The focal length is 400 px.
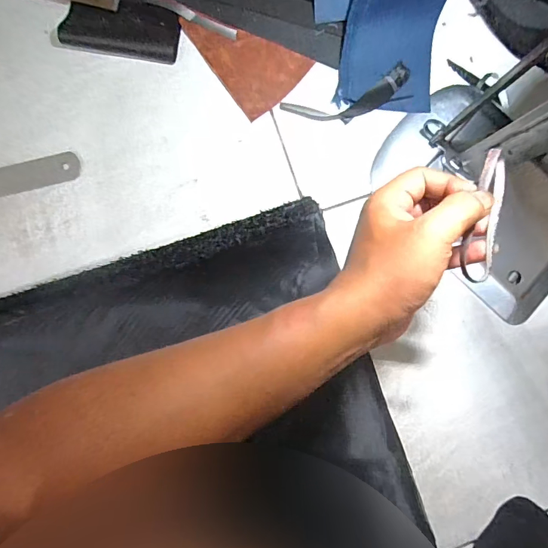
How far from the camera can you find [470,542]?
1.458 feet

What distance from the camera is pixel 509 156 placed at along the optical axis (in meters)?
0.374

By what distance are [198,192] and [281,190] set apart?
0.300 ft

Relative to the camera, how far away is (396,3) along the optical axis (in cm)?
41.7

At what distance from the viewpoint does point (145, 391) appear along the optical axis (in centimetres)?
20.3

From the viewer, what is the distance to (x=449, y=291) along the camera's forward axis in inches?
17.50

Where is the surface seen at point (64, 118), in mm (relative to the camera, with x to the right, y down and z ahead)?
(-222, -165, 427)

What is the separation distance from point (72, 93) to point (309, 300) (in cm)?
36.9

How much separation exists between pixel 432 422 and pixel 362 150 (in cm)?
31.5

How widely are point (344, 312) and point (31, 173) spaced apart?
0.379 m

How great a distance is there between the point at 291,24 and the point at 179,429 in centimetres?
43.8

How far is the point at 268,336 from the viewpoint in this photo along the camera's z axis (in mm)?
223

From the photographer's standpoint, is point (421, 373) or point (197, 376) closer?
point (197, 376)

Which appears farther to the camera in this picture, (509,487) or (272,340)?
(509,487)

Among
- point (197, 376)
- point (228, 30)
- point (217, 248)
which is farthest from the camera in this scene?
point (228, 30)

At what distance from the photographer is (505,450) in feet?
1.496

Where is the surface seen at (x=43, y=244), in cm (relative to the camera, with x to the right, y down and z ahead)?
(-24.3, -3.2, 42.7)

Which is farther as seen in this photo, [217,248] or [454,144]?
[454,144]

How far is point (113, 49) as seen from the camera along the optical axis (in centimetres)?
43.1

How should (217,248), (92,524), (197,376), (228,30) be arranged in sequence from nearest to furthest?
(92,524)
(197,376)
(217,248)
(228,30)

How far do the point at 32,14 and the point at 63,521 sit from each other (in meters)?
0.491

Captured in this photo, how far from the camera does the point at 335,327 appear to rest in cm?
23.2

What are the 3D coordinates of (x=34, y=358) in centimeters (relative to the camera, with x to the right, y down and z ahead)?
(-25.0, 8.8, 42.2)
